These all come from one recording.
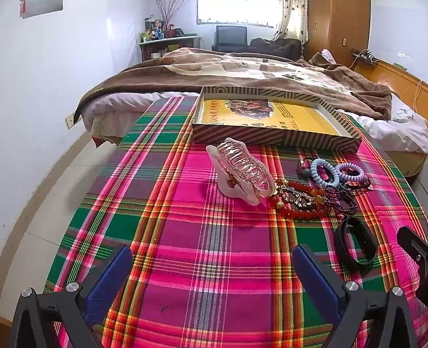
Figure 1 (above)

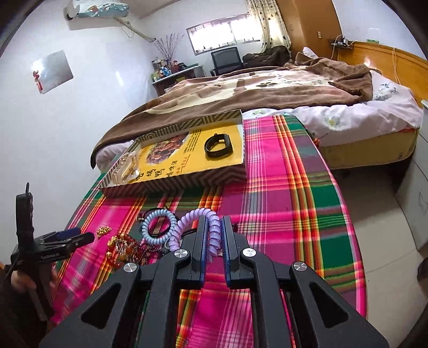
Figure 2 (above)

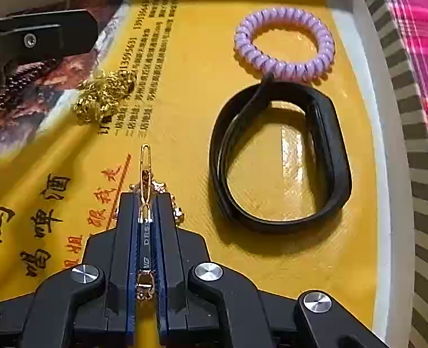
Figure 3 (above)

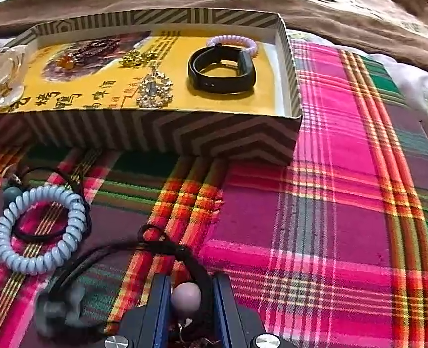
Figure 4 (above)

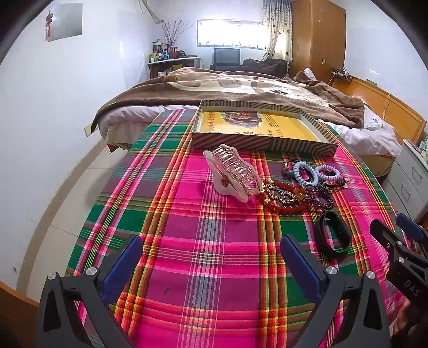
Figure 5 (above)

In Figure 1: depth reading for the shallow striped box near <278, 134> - 0.29 m.
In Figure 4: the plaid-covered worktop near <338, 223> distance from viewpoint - 0.15 m.
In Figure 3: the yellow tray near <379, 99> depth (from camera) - 0.15 m.
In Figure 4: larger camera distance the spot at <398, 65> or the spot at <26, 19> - The spot at <26, 19>.
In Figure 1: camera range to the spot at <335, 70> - 1.27 m.
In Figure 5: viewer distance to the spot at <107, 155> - 1.24 m.
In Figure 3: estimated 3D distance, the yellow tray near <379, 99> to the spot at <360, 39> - 0.04 m.
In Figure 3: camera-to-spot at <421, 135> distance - 0.12 m.
